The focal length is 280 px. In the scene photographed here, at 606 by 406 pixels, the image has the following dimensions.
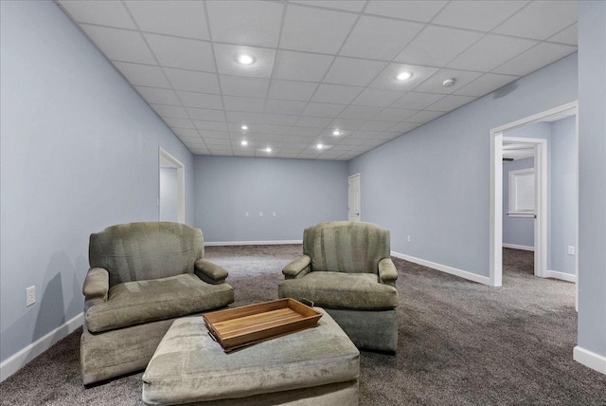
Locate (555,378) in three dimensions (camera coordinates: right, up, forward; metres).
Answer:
(1.54, -1.07, 1.70)

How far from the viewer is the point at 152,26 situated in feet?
7.64

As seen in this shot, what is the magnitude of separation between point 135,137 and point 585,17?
4486 millimetres

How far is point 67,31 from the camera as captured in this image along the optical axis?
88.4 inches

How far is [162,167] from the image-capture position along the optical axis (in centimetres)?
715

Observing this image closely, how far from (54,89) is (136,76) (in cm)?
128

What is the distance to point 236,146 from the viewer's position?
6.77m

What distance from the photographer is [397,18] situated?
2.26 m

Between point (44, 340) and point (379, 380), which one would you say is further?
point (44, 340)

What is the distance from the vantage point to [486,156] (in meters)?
3.81

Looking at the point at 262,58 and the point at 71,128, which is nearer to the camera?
the point at 71,128

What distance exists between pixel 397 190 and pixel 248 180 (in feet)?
13.8

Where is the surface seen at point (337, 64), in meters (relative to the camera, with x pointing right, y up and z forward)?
(0.37, 1.47, 2.96)

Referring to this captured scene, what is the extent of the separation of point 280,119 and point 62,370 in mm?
4032

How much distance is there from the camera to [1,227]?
165 cm

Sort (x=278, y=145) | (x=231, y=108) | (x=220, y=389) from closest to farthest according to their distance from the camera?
(x=220, y=389) → (x=231, y=108) → (x=278, y=145)

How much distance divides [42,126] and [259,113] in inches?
113

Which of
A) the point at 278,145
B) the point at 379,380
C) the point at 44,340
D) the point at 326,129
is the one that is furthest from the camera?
the point at 278,145

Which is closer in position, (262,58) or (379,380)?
(379,380)

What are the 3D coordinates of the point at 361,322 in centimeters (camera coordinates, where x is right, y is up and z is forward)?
(41, -83, 195)

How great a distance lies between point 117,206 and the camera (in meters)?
3.12

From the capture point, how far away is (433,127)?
16.0ft

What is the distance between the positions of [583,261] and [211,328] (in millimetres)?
2425
